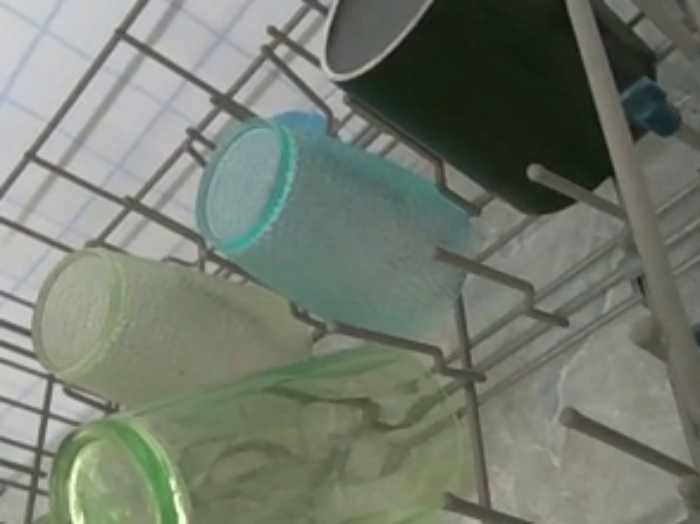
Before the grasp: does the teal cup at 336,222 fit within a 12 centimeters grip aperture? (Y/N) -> Y
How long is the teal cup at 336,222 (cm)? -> 11.6
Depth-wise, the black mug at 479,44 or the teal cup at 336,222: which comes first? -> black mug
